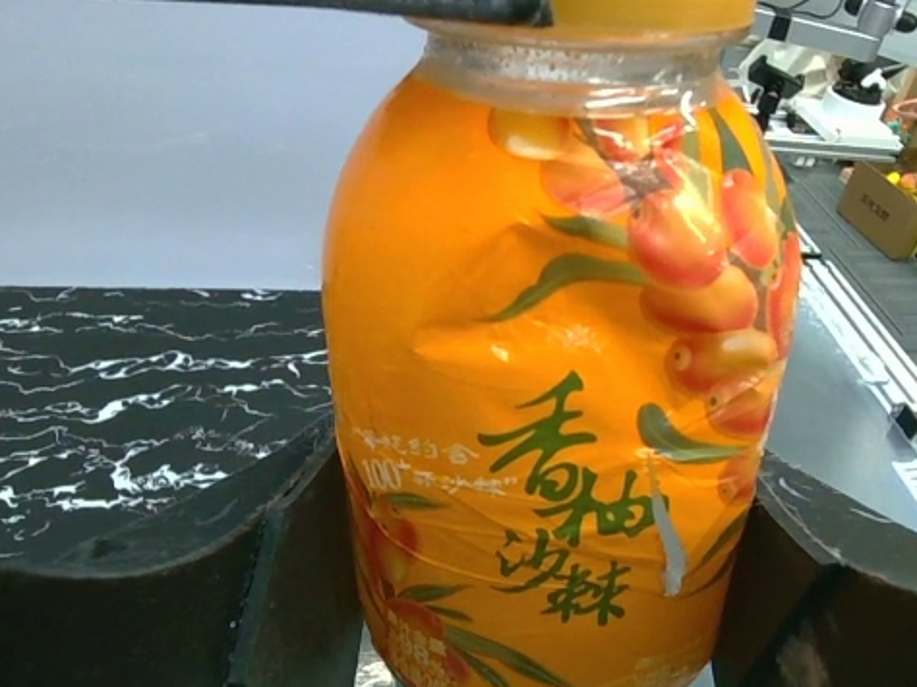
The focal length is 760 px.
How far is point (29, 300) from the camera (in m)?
0.74
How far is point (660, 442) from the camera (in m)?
0.09
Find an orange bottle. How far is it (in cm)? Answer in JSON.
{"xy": [562, 258], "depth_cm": 7.7}
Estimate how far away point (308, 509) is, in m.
0.10
